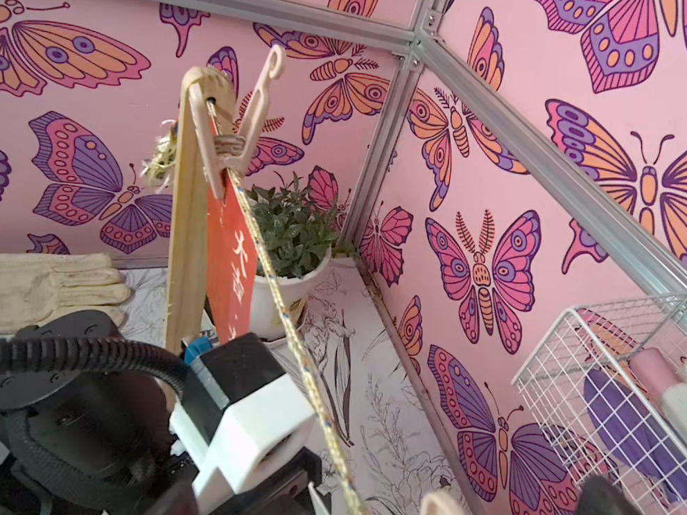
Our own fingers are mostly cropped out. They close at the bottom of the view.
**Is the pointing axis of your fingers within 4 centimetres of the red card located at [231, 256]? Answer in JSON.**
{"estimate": false}

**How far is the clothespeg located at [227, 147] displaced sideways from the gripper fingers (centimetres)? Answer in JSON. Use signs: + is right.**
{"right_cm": -8.0}

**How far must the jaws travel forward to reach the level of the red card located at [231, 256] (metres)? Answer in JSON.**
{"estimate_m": 0.148}

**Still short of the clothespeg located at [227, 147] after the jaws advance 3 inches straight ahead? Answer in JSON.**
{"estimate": true}

